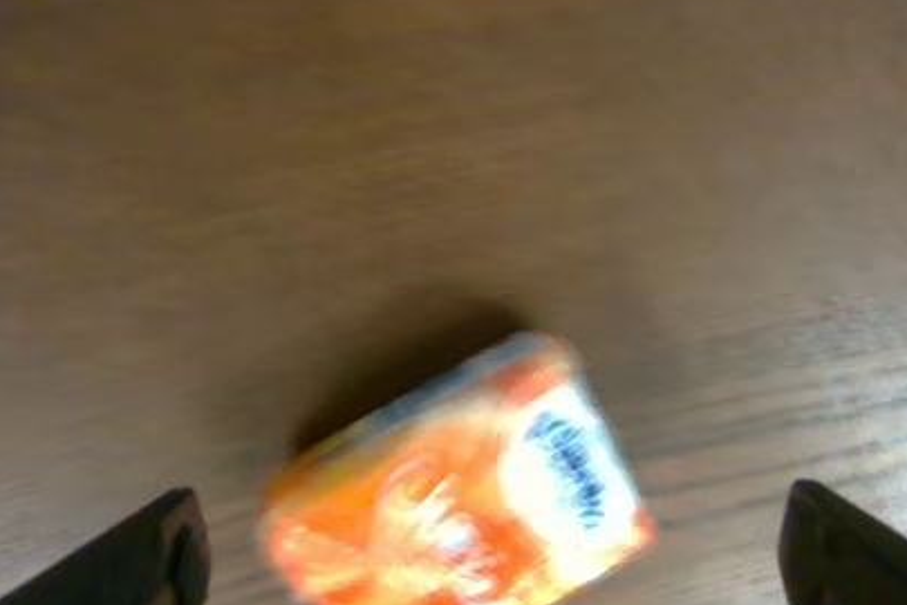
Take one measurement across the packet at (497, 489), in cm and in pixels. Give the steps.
True size ≈ 7.4 cm
Opposite edges: (300, 597), (605, 430)
Apparent size = √((605 − 300)² + (597 − 430)²) = 348 px
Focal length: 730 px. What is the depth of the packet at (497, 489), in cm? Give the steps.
Depth = focal length × true size / apparent size = 730 × 7.4 / 348 = 15.5 cm
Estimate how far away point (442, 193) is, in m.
0.174
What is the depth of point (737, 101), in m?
0.181
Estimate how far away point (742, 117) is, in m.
0.182
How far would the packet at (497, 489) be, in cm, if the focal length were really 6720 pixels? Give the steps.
Depth = focal length × true size / apparent size = 6720 × 7.4 / 348 = 142.9 cm
